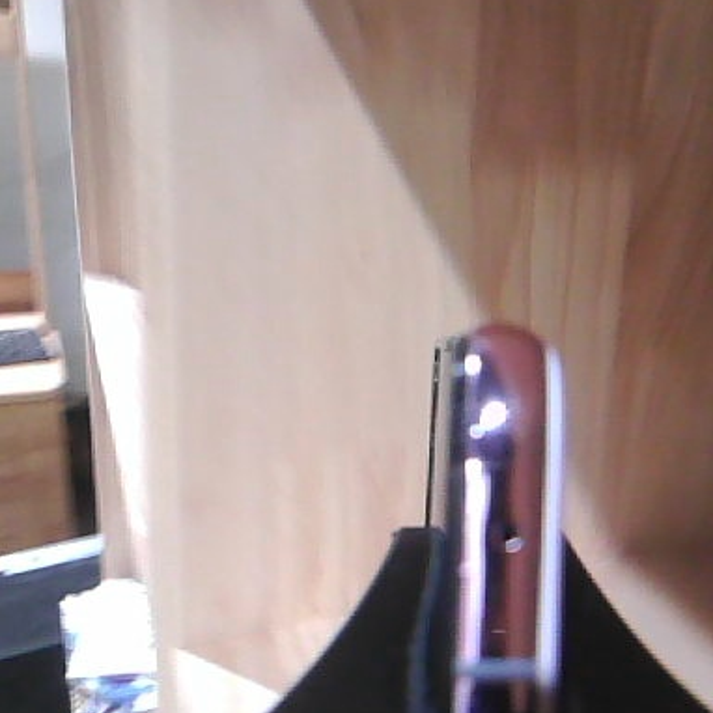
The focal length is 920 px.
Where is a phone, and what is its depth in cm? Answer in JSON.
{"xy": [495, 491], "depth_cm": 9.3}
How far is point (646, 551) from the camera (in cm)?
41.3
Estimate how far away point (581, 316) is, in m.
0.385
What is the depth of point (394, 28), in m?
0.330
